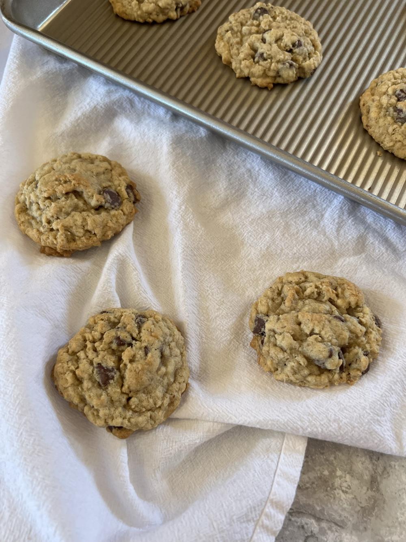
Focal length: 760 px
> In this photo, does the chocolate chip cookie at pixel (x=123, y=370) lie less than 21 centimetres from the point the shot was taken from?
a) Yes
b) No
b)
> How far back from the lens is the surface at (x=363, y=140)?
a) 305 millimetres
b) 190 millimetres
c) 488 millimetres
c)
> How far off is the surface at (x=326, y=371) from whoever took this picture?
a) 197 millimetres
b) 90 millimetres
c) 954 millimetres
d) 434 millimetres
d)
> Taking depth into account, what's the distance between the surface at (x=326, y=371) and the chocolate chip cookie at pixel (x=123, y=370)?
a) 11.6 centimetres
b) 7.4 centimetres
a)
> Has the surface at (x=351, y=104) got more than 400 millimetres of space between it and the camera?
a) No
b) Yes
b)
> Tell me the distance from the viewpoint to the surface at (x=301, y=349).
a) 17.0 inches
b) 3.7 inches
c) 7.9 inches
a)
